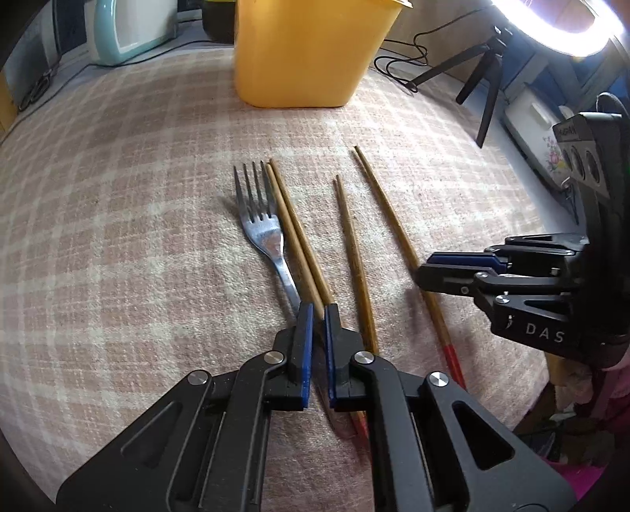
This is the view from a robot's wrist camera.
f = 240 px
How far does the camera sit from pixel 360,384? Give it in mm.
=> That's 71 mm.
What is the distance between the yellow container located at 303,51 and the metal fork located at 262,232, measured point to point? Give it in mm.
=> 145 mm or so.
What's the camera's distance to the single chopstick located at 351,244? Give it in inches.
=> 6.3 in or so.
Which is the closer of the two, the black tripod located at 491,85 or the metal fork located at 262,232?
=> The nearer one is the metal fork.
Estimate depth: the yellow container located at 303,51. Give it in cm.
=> Estimated at 14.2 cm.
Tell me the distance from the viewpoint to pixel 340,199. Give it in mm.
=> Approximately 172 mm.
